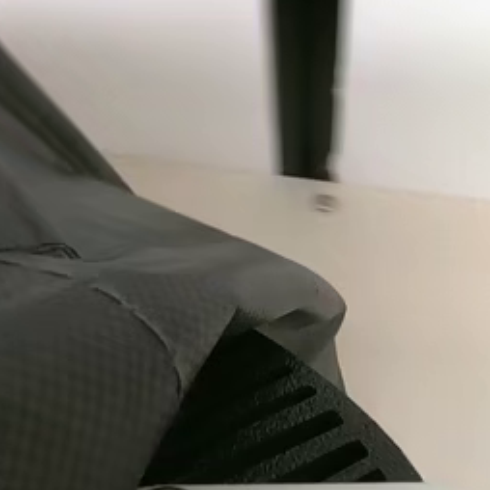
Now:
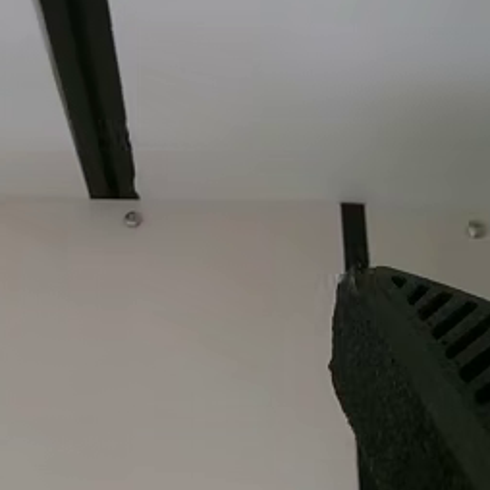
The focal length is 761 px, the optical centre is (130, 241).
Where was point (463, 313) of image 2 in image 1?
on the gripper
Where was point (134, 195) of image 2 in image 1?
[325, 175]
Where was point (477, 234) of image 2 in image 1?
out of view
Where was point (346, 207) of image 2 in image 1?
out of view
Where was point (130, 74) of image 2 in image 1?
[358, 23]
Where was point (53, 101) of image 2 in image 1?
[258, 50]
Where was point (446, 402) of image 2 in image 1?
on the gripper
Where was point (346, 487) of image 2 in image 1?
out of view
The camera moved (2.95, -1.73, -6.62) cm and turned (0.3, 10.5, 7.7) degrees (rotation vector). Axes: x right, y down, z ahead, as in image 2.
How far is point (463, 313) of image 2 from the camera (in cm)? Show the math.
In image 1: it moves with the camera, so can't triangulate
Depth by eye: about 9.7 cm
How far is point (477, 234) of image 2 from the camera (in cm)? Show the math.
In image 1: out of view, so can't triangulate
Depth by eye: about 55.7 cm
